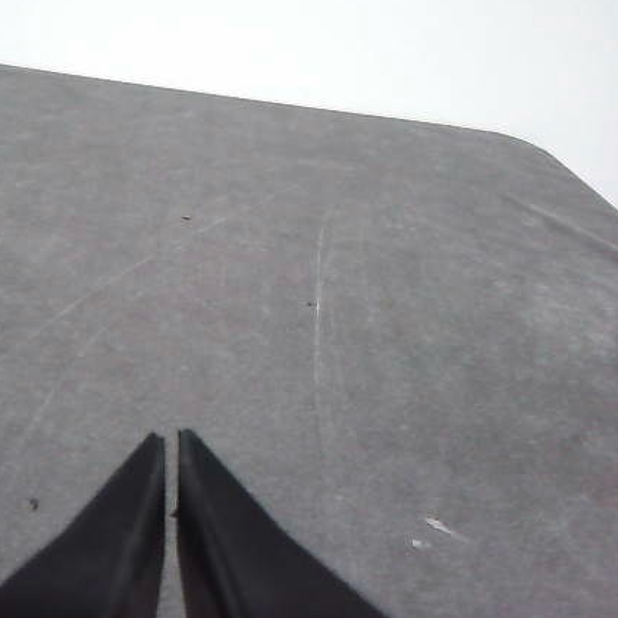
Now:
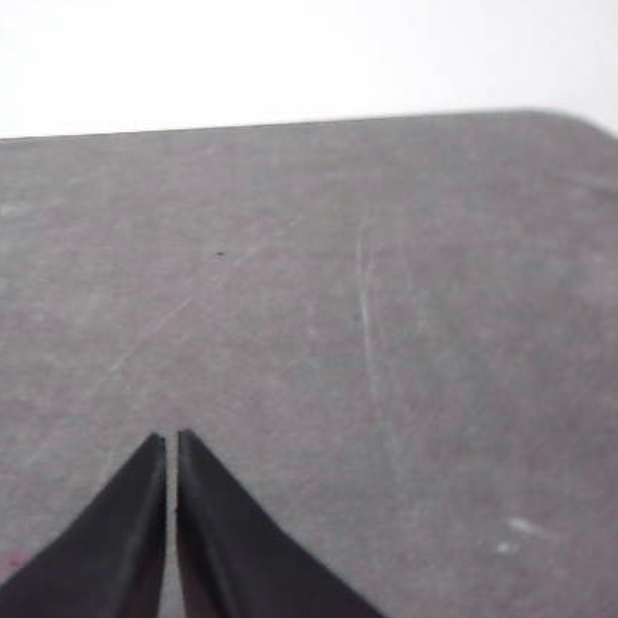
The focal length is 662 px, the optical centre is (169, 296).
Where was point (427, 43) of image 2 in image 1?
[418, 51]
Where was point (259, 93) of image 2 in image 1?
[246, 66]
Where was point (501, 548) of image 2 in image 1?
[415, 543]
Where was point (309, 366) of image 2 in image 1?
[257, 342]
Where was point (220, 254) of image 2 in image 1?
[186, 219]
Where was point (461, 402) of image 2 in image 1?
[397, 400]
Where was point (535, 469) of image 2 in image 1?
[456, 472]
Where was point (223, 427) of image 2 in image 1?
[166, 388]
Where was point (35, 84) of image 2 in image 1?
[21, 10]
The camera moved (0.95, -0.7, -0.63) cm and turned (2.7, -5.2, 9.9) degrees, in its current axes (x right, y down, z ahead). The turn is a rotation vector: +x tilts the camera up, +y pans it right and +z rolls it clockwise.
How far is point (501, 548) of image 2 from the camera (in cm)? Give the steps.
In image 1: (415, 543)
Lens distortion: small
Corrected for the turn = (415, 543) rotated by (-2.7, 5.2, -9.9) degrees = (536, 536)
Parallax in x = 536 - 501 = 35 px
Pixels from centre = 536 - 169 = 367 px
Depth = (focal length * move right - pixels from centre * move ahead) / parallax = (662 * 0.95 - 367 * (-0.63)) / 35 = (628.9 - (-231.21)) / 35 = 860.11 / 35 = 24.6 cm
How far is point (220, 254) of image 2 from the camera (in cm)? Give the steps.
In image 1: (186, 219)
Lens distortion: small
Corrected for the turn = (186, 219) rotated by (-2.7, 5.2, -9.9) degrees = (235, 243)
Parallax in x = 235 - 220 = 15 px
Pixels from centre = 235 - 169 = 66 px
Depth = (focal length * move right - pixels from centre * move ahead) / parallax = (662 * 0.95 - 66 * (-0.63)) / 15 = (628.9 - (-41.58)) / 15 = 670.48 / 15 = 44.7 cm
